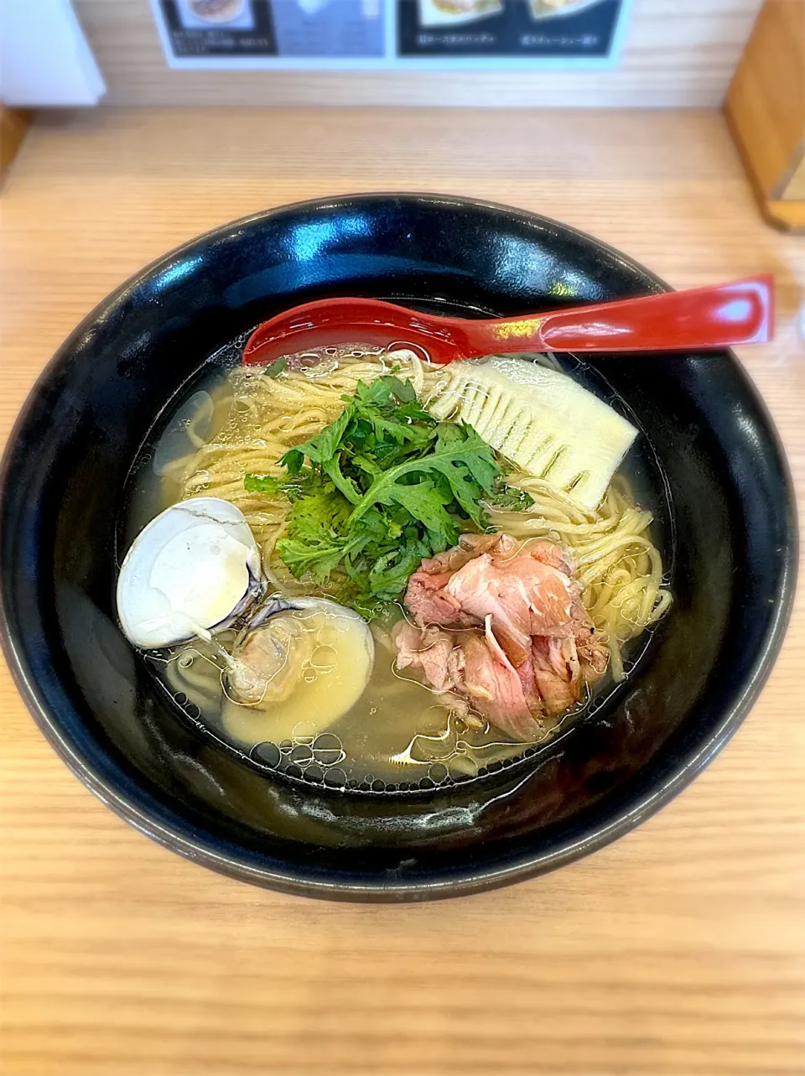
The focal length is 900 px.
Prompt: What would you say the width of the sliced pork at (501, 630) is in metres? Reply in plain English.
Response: The real width of the sliced pork at (501, 630) is roughly 0.058 m.

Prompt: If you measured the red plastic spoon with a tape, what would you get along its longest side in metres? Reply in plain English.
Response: The physical length of the red plastic spoon comes to roughly 0.163 m.

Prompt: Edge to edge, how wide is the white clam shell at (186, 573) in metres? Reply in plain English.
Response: The real width of the white clam shell at (186, 573) is roughly 0.048 m.

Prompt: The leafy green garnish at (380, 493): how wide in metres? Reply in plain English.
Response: Side to side, the width of the leafy green garnish at (380, 493) is about 0.068 m.

